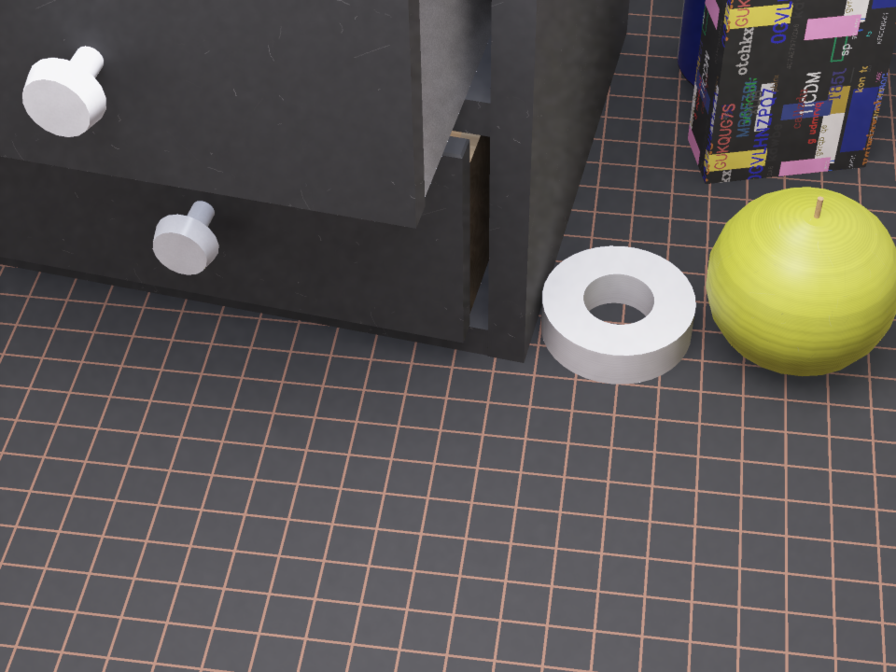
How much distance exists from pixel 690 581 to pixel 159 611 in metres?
0.21

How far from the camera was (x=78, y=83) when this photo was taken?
1.714 feet

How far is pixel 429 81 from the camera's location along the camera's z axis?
0.55 metres

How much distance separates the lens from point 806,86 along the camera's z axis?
761 millimetres

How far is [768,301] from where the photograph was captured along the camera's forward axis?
66.3 cm

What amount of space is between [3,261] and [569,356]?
10.87 inches

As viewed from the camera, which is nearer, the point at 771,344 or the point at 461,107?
the point at 461,107

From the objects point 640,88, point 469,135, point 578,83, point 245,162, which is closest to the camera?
point 245,162

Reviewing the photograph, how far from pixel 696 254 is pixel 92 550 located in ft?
1.03

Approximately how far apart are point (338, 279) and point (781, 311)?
0.621 ft

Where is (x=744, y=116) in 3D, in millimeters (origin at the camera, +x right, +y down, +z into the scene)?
(143, -106, 769)

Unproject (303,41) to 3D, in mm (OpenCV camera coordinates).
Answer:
(-47, -95, 517)

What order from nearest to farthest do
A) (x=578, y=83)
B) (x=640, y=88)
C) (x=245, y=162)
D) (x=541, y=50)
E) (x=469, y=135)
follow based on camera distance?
(x=245, y=162) < (x=541, y=50) < (x=469, y=135) < (x=578, y=83) < (x=640, y=88)

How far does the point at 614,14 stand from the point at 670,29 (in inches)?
3.27

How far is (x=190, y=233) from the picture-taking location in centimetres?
65.7

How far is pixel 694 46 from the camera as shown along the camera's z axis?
2.723 ft

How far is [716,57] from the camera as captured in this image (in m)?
0.75

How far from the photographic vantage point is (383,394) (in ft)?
2.32

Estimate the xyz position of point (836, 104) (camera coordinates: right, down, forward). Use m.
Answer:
(0.188, -0.112, 0.772)

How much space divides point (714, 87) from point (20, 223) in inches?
12.99

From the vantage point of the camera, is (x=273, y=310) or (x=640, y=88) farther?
(x=640, y=88)

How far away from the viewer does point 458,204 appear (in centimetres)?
64.2
